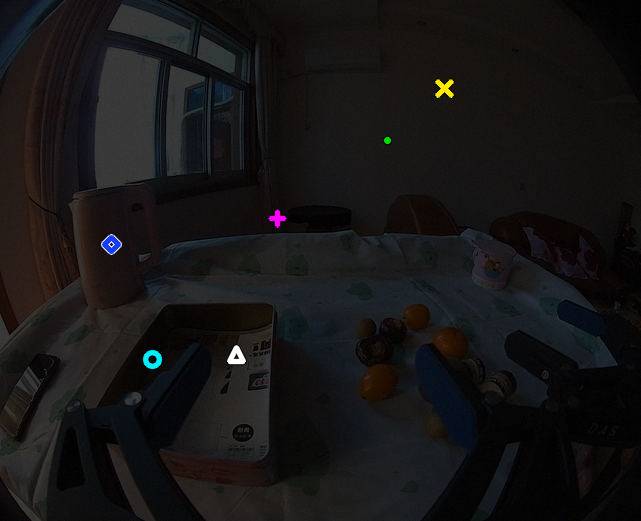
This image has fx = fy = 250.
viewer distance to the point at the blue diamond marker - 1.0 feet.
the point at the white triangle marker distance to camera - 0.8 feet.
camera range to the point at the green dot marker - 7.5 feet.
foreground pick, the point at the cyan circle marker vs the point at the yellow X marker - The point at the cyan circle marker.
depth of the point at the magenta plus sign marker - 8.2 feet.
